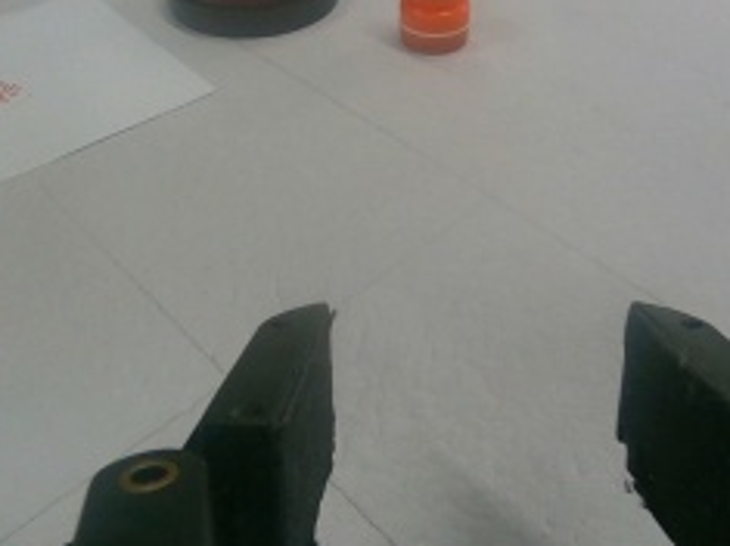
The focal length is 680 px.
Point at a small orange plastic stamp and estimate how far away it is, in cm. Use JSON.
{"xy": [436, 1], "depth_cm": 23.9}
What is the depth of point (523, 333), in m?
0.168
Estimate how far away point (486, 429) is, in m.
0.150
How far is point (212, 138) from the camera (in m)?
0.217
